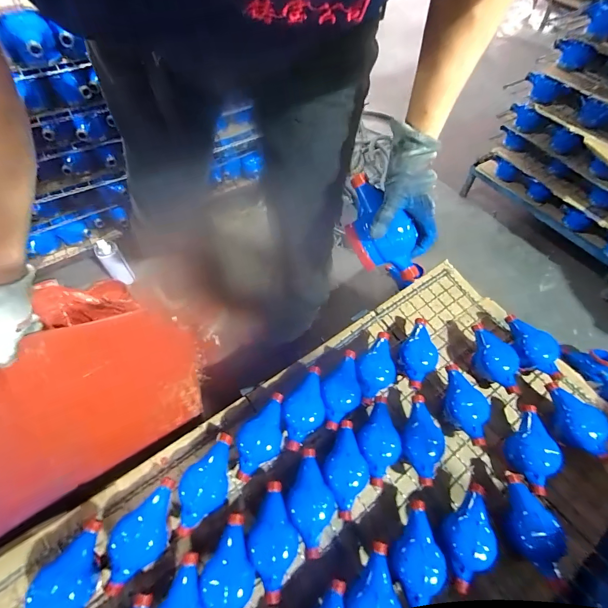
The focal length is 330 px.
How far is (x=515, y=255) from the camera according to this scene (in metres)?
1.209

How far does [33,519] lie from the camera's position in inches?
23.72

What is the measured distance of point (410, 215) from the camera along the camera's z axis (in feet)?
1.473

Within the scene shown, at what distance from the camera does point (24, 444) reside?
0.532m

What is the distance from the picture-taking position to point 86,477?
2.084 feet

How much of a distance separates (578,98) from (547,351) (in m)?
0.805

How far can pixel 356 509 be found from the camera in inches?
24.27

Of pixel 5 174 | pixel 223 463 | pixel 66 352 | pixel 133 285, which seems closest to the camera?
pixel 5 174

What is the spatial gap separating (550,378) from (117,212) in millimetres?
1218

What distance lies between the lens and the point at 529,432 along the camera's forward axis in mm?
637

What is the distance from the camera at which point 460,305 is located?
0.841 m

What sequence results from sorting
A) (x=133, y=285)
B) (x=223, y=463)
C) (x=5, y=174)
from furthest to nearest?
(x=133, y=285) > (x=223, y=463) > (x=5, y=174)

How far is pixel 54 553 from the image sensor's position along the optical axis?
1.770ft

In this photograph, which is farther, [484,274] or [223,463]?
[484,274]

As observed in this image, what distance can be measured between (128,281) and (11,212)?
707 mm

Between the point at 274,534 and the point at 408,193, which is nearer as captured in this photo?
the point at 408,193

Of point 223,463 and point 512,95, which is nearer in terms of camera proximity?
point 223,463

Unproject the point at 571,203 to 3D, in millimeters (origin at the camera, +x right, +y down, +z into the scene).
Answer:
(871, -325, 1081)

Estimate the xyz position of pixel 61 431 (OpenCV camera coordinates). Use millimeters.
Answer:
(-407, 213, 559)

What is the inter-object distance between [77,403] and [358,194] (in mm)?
563

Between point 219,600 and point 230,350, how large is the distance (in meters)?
0.599

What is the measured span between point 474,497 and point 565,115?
3.683 ft

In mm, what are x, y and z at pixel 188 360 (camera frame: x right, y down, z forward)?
(-221, 109, 638)
